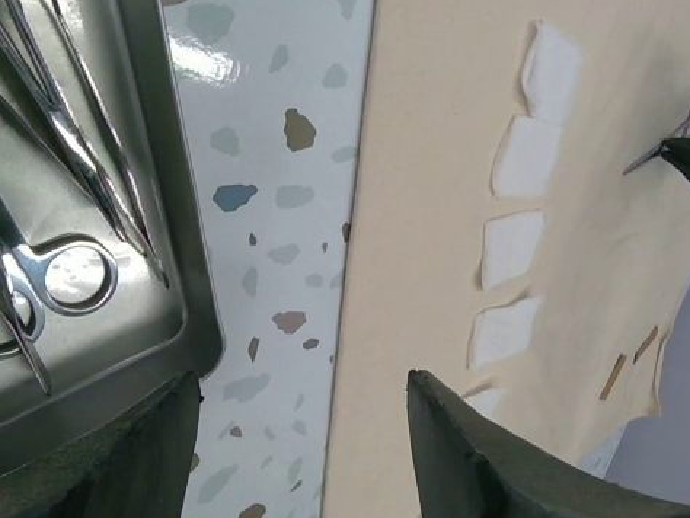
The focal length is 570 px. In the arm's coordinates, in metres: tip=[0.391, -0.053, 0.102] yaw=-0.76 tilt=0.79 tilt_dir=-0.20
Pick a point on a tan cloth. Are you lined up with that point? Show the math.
Tan cloth: at (670, 9)
Where the gripper would land if lowered straight down: (155, 268)
Offset right in the picture ≈ 0.410 m
Offset up in the picture ≈ 0.089 m
Picture right, in the arm's axes = (cos(yaw), sin(yaw)) = (cos(-0.76), sin(-0.76)) = (0.725, -0.689)
Picture up, in the arm's axes = (-sin(yaw), cos(yaw)) = (0.689, 0.725)
Move = offset right * picture right + offset up * picture up = 0.410 * (0.725, -0.689) + 0.089 * (0.689, 0.725) = (0.359, -0.218) m
New position = tip + move = (0.391, -0.053) + (0.359, -0.218) = (0.750, -0.271) m
Distance to move = sqrt(0.359^2 + (-0.218)^2) = 0.420 m
Lined up (within 0.02 m)? 0.420 >= 0.02, so no
